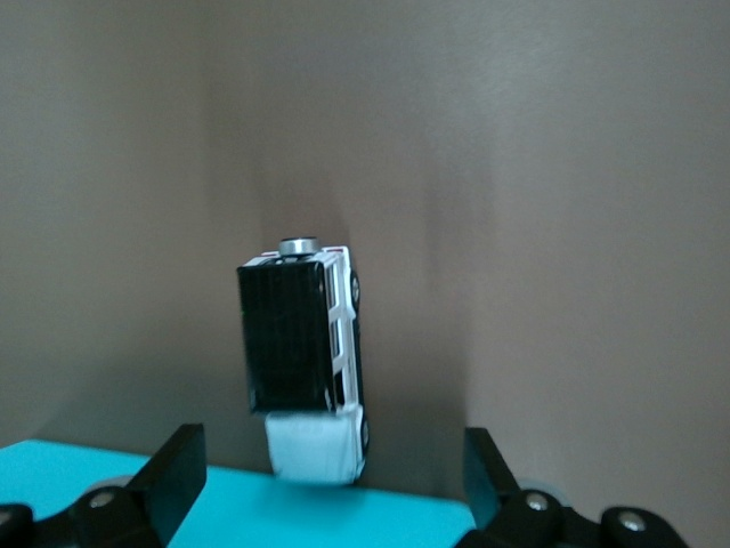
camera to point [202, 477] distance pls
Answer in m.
approximately 0.148 m
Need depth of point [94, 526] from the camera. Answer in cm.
approximately 9.7 cm
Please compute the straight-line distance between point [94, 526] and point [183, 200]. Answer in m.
approximately 0.177 m
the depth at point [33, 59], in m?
approximately 0.250 m
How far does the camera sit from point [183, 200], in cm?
approximately 24.0 cm
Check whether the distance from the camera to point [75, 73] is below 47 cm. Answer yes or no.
yes
